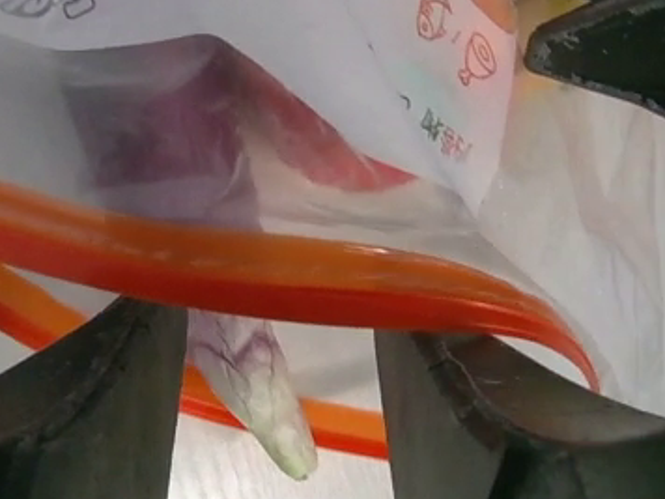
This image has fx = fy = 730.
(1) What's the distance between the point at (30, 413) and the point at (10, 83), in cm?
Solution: around 10.4 cm
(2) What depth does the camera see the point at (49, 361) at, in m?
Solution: around 0.093 m
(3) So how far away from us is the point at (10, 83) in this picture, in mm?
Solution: around 154 mm
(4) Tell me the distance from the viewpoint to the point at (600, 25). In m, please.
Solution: around 0.161 m
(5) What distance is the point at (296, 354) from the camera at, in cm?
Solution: around 21.4 cm
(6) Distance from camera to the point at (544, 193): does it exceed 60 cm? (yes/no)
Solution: no
